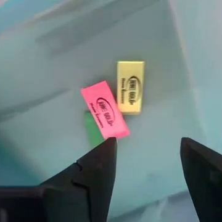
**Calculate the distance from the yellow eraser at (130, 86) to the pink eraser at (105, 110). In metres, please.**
0.029 metres

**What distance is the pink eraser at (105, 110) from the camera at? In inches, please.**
6.5 inches

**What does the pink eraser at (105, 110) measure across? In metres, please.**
0.022 metres

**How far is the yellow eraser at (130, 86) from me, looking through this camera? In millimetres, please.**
161 millimetres

